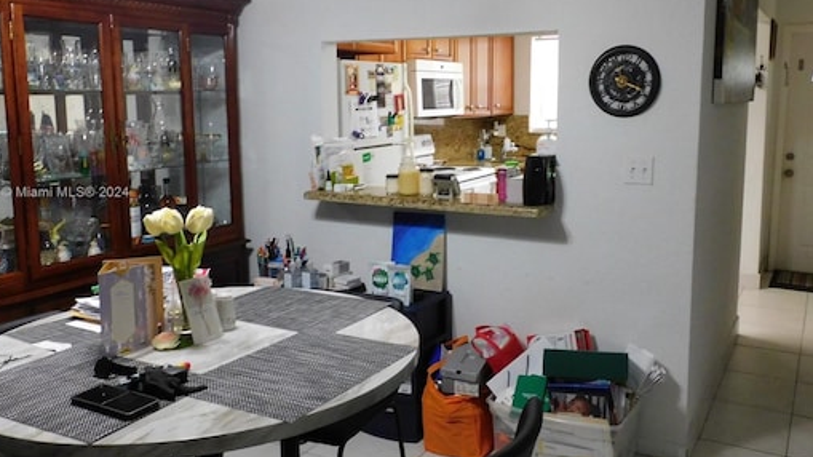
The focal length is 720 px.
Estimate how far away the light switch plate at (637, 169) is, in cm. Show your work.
Edges: (624, 171), (654, 171)
Real size ≈ 11.9 cm
Size in pixels = 654 - 624 = 30 px
Depth = focal length × real size / size in pixels = 720 × 11.9 / 30 = 285.6 cm
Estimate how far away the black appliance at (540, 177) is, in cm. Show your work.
Edges: (540, 154), (539, 207)
Real size ≈ 22.1 cm
Size in pixels = √((540 - 539)² + (207 - 154)²) = 53 px
Depth = focal length × real size / size in pixels = 720 × 22.1 / 53 = 300.2 cm
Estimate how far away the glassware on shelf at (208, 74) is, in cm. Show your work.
Edges: (208, 54), (208, 91)
Real size ≈ 19.0 cm
Size in pixels = 91 - 54 = 37 px
Depth = focal length × real size / size in pixels = 720 × 19.0 / 37 = 369.7 cm
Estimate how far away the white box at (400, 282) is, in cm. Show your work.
Edges: (405, 264), (404, 306)
Real size ≈ 19.2 cm
Size in pixels = √((405 - 404)² + (306 - 264)²) = 42 px
Depth = focal length × real size / size in pixels = 720 × 19.2 / 42 = 329.1 cm
